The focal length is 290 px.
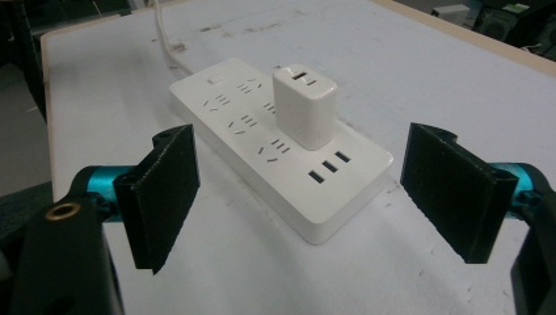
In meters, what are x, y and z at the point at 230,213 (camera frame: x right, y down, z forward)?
(-0.037, 0.043, 0.220)

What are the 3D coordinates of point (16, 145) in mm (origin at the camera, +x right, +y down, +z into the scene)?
(-1201, -55, 1302)

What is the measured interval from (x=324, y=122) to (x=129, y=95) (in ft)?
0.827

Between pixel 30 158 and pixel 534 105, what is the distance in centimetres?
164.3

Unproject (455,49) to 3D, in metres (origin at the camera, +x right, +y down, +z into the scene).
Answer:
(0.233, -0.141, 0.370)

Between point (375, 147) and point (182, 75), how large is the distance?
0.847 feet

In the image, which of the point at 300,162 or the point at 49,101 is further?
the point at 49,101

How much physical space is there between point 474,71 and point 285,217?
297mm

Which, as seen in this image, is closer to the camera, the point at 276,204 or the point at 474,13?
the point at 276,204

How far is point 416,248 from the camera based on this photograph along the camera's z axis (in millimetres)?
194

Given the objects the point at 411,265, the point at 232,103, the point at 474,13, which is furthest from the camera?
the point at 474,13

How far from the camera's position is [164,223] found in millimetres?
84

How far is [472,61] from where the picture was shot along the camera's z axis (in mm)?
350

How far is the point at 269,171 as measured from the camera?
0.208 m

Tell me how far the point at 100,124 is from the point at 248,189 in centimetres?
18.9

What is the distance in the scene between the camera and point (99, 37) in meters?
0.452

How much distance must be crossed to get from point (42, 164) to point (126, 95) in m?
1.206

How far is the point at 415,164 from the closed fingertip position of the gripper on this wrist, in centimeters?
4.2

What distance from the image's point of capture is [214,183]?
240 millimetres

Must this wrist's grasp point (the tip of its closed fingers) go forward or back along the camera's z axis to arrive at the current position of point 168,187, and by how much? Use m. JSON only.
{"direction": "back", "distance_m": 0.025}

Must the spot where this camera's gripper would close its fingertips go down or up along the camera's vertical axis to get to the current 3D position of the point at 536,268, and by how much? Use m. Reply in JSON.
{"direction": "down", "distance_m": 0.017}

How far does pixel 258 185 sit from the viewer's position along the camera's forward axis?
8.55 inches

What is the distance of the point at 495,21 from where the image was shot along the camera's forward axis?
49.75 inches

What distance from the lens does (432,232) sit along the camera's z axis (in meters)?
0.201

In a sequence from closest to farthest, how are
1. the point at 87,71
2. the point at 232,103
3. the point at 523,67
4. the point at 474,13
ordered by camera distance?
1. the point at 232,103
2. the point at 523,67
3. the point at 87,71
4. the point at 474,13

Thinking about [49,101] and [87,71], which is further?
[87,71]

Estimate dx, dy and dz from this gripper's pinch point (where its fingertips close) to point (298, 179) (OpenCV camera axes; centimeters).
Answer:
(0.6, 0.9, 8.9)
